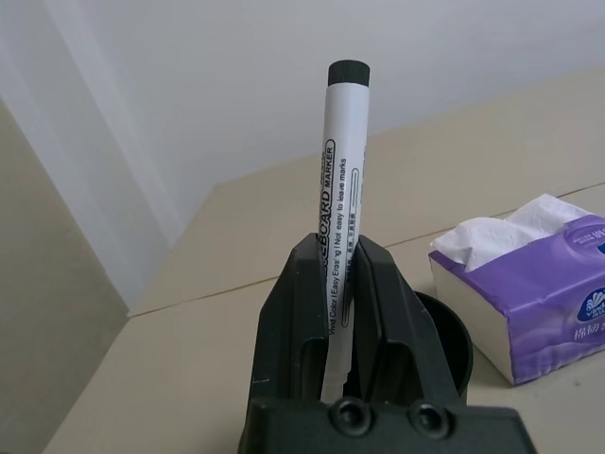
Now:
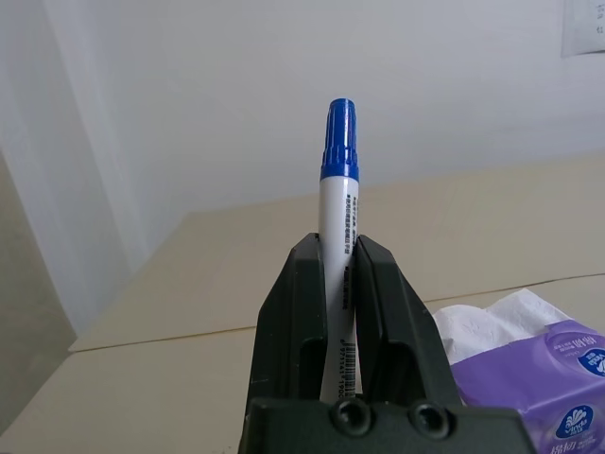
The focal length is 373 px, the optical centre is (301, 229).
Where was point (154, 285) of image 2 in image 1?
[193, 251]
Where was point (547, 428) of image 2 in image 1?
[568, 313]
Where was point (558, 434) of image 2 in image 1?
[579, 318]
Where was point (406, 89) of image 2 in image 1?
[414, 21]
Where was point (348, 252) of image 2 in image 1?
moved
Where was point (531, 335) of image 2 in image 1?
[551, 234]
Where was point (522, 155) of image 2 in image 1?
[548, 71]
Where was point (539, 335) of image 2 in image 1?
[558, 232]
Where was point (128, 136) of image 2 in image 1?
[145, 118]
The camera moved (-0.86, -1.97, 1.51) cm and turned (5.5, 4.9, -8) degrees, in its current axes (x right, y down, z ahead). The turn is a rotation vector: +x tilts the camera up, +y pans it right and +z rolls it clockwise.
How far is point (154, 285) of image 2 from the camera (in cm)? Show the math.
Match in image 1: (193, 251)
Lens distortion: small
With the camera's turn undone = (193, 251) rotated by (-5.5, -4.9, 8) degrees = (152, 270)
Shift in y = 270 - 285 = -15 px
Pixels from centre = 270 - 229 = 41 px
Depth = (focal length × move down - pixels from centre × move ahead) / shift = (373 × (-1.97) - 41 × 1.51) / (-15) = (-734.81 - 61.91) / (-15) = -796.72 / (-15) = 53.1 cm
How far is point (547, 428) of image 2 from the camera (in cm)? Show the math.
Match in image 1: (568, 313)
Lens distortion: small
With the camera's turn undone = (568, 313) rotated by (-5.5, -4.9, 8) degrees = (514, 380)
Shift in y = 380 - 428 = -48 px
Pixels from centre = 380 - 229 = 151 px
Depth = (focal length × move down - pixels from centre × move ahead) / shift = (373 × (-1.97) - 151 × 1.51) / (-48) = (-734.81 - 228.01) / (-48) = -962.82 / (-48) = 20.1 cm
